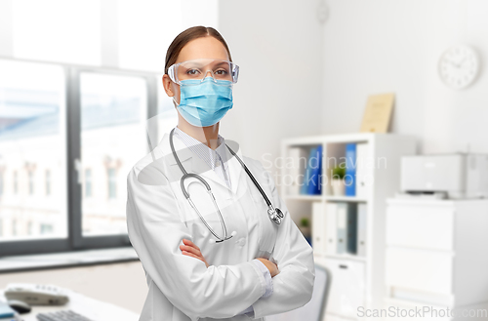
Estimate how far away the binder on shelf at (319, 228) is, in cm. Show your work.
Edges: (318, 201), (318, 253)
Actual span ≈ 33.4 cm
Apparent span = 253 − 201 = 52 px
Focal length ≈ 490 px
Depth = focal length × actual span / apparent span = 490 × 33.4 / 52 = 314.7 cm
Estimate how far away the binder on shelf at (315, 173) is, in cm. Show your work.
Edges: (317, 145), (316, 194)
Actual span ≈ 31.9 cm
Apparent span = √((317 − 316)² + (194 − 145)²) = 49 px
Depth = focal length × actual span / apparent span = 490 × 31.9 / 49 = 319.0 cm
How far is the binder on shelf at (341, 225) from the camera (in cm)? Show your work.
Edges: (341, 202), (341, 253)
Actual span ≈ 31.3 cm
Apparent span = 253 − 202 = 51 px
Depth = focal length × actual span / apparent span = 490 × 31.3 / 51 = 300.7 cm
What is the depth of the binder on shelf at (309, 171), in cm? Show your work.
Edges: (314, 147), (306, 194)
Actual span ≈ 31.6 cm
Apparent span = √((314 − 306)² + (194 − 147)²) = 48 px
Depth = focal length × actual span / apparent span = 490 × 31.6 / 48 = 322.6 cm
